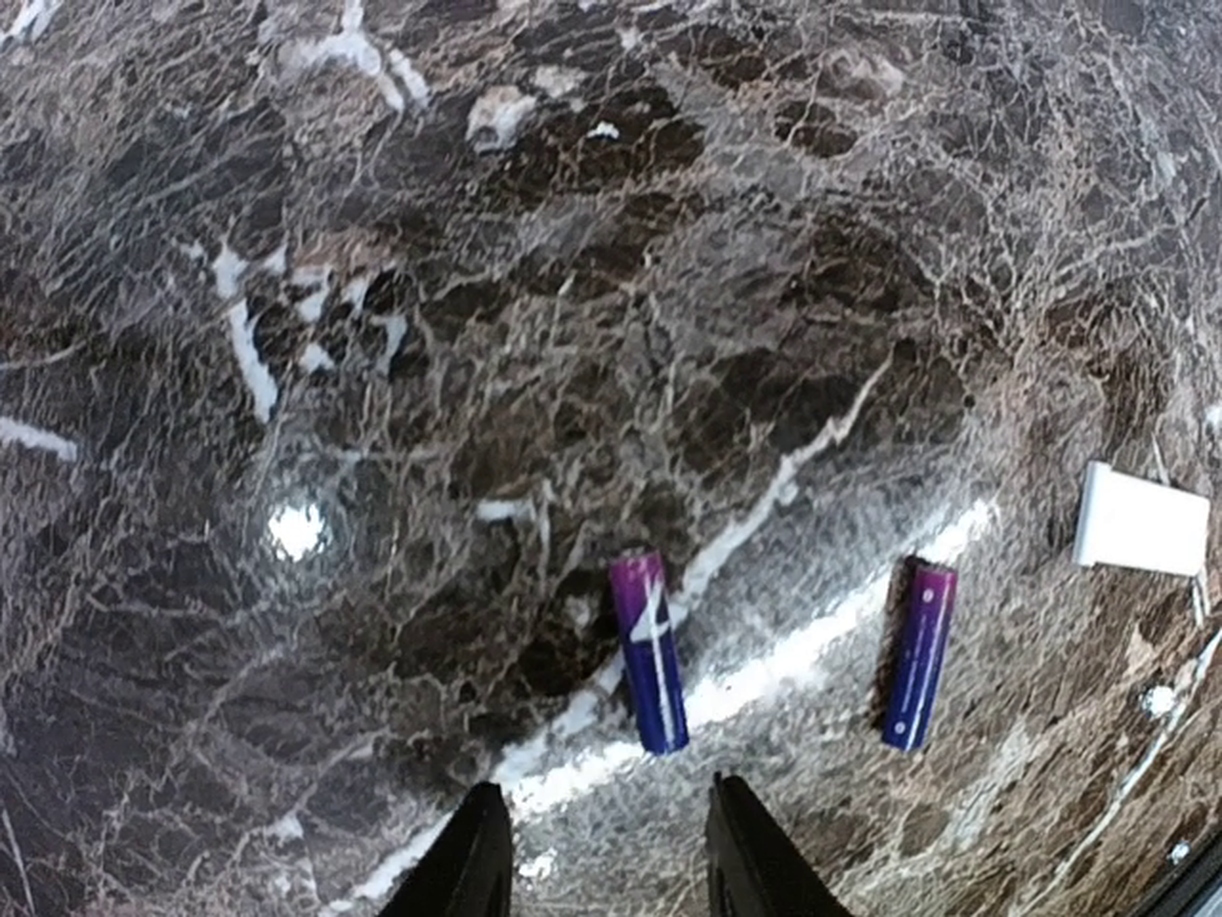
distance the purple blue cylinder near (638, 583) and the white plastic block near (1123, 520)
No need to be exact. 0.13 m
